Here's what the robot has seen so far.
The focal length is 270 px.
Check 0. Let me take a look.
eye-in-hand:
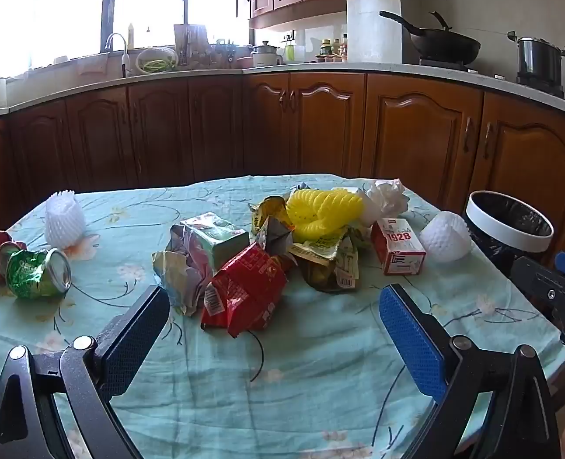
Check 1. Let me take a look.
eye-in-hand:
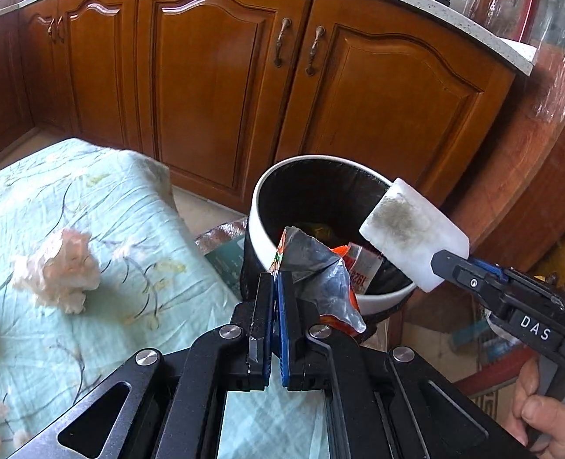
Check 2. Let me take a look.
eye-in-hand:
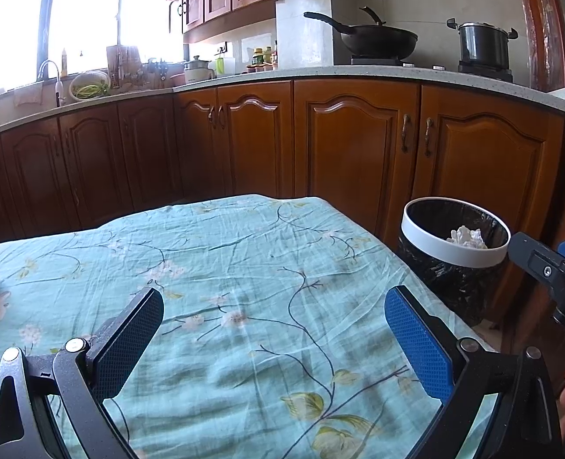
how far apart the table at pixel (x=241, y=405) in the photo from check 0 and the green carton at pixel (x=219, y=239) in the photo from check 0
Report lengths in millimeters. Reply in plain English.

I'd say 176 mm.

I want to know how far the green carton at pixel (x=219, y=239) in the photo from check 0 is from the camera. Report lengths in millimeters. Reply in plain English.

The camera is 287 mm from the green carton at pixel (x=219, y=239) in the photo from check 0.

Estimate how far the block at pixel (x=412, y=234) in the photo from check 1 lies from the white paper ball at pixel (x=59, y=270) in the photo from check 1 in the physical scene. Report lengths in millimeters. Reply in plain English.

Around 254 mm.

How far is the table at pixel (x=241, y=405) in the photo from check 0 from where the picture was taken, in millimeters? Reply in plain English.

Close to 158 mm.

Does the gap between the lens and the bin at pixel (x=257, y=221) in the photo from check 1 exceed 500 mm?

No.

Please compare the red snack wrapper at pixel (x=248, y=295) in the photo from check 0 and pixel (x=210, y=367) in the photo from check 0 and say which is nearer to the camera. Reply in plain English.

Closer: pixel (x=210, y=367) in the photo from check 0

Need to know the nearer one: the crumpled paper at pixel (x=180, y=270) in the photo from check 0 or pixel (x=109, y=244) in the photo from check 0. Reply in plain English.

Looks like the crumpled paper at pixel (x=180, y=270) in the photo from check 0.

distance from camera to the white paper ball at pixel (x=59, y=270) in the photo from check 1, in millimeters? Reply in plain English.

I'd estimate 140 mm.

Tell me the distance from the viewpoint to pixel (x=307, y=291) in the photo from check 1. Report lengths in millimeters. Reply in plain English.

Estimated at 124 mm.

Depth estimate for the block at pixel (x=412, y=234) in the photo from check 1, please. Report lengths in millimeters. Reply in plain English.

I'd say 182 mm.

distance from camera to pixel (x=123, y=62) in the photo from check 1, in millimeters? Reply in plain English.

Around 575 mm.

